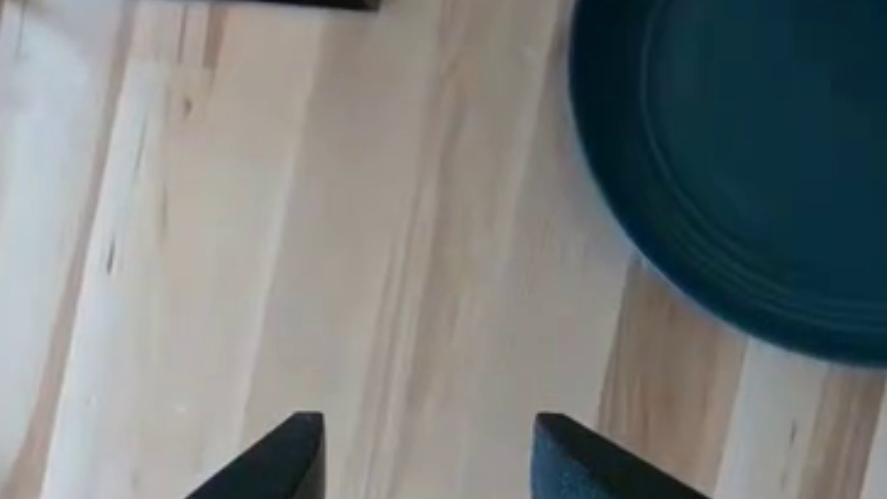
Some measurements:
The remaining forward travel before the fingers are even with the round matte black plate at (x=858, y=59) is 0.177 m.
Relative to the gripper, the round matte black plate at (x=858, y=59) is on the right.
In the gripper frame, the round matte black plate at (x=858, y=59)'s up/down displacement from the approach line is 0.045 m up.
